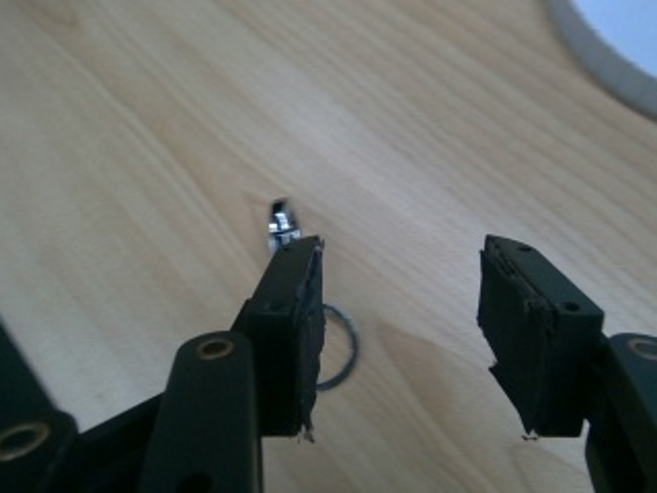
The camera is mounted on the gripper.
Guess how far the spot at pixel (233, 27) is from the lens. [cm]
21.4 centimetres
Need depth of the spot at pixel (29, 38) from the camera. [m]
0.232 metres
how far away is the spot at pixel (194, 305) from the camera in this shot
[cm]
16.9 centimetres
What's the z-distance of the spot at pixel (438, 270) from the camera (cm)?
15.8 centimetres
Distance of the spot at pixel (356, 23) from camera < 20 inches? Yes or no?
yes
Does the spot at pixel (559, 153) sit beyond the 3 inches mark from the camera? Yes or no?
yes
